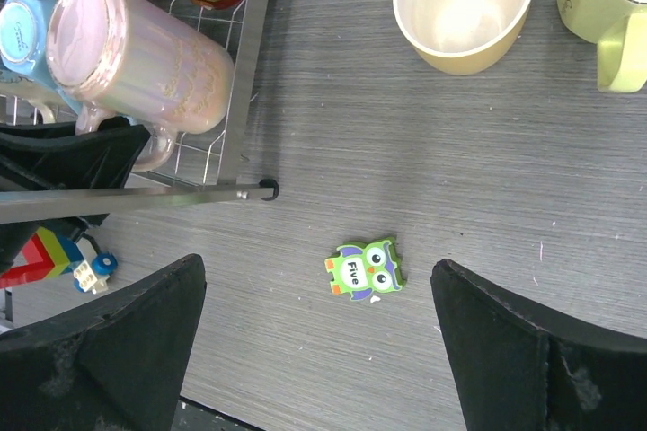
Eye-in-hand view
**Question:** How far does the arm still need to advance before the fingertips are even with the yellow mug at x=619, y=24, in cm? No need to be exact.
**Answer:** approximately 14 centimetres

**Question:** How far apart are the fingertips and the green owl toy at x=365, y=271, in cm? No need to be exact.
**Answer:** approximately 22 centimetres

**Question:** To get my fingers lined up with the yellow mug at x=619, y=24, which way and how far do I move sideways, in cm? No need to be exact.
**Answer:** 17 centimetres right

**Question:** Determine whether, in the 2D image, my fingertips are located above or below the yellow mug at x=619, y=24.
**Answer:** below

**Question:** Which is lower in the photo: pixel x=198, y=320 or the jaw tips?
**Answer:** pixel x=198, y=320

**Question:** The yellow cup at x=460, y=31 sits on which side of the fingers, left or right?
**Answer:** right

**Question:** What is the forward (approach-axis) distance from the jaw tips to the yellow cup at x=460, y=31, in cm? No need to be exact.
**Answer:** approximately 24 centimetres

